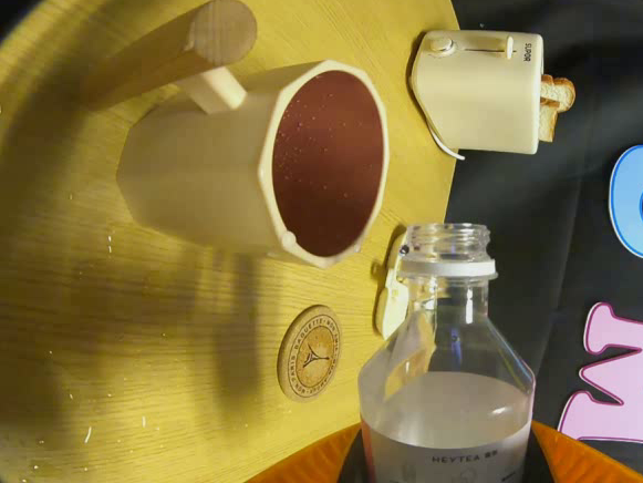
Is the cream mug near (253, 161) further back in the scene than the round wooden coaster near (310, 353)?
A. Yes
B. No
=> B
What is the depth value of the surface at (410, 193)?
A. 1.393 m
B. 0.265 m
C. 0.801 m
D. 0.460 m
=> D
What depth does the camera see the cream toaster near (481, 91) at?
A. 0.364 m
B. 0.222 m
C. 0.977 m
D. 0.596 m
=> A
